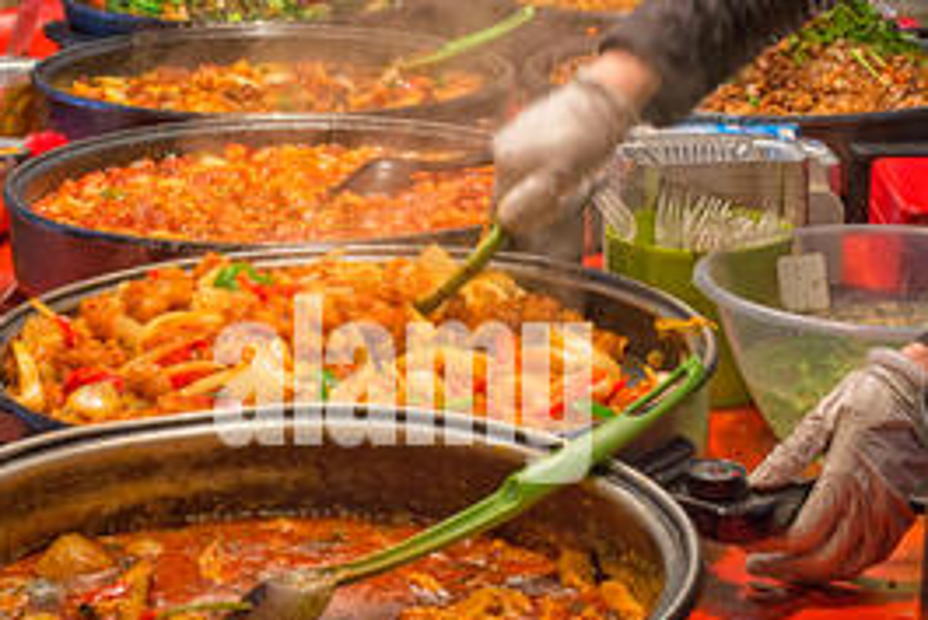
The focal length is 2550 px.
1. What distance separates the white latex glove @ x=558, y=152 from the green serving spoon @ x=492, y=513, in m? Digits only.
0.32
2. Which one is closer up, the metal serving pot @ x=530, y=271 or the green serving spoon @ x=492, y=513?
green serving spoon
